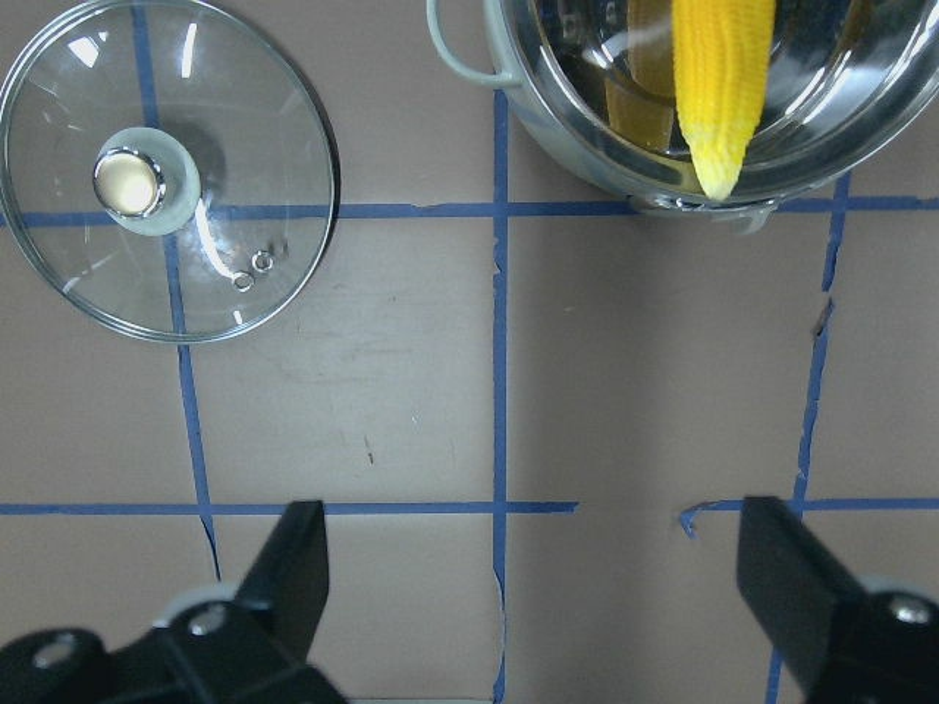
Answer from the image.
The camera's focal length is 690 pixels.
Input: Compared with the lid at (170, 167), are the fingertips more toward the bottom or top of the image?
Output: Bottom
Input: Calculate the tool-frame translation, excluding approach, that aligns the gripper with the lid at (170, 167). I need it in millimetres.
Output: 209 left and 94 up
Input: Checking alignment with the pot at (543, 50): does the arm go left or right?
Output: right
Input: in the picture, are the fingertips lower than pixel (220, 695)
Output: No
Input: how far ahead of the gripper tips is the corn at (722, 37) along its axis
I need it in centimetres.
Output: 18
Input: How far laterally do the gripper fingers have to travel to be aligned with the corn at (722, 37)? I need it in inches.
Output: 4 right
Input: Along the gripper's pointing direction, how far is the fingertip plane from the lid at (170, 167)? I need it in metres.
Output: 0.28
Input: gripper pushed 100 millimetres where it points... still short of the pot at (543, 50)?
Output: Yes
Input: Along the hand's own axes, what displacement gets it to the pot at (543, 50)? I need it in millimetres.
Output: 13 right, 141 up and 193 forward
